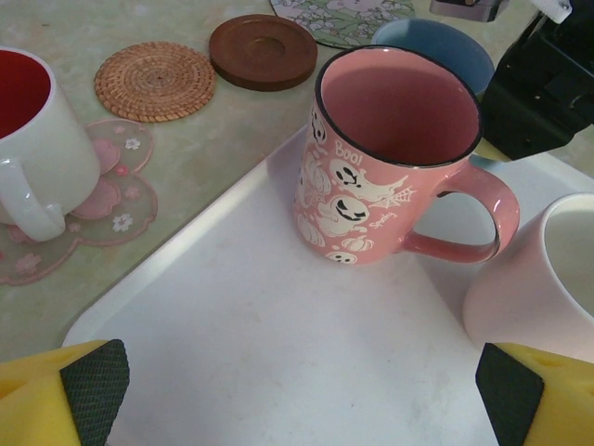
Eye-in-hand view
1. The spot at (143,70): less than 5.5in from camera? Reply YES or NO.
NO
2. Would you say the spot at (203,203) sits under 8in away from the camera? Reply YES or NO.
NO
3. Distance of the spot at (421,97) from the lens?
roughly 8.5in
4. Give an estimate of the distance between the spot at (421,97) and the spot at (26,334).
roughly 10.9in
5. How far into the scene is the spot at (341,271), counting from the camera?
roughly 10.3in
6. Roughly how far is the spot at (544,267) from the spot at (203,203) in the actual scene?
roughly 8.6in
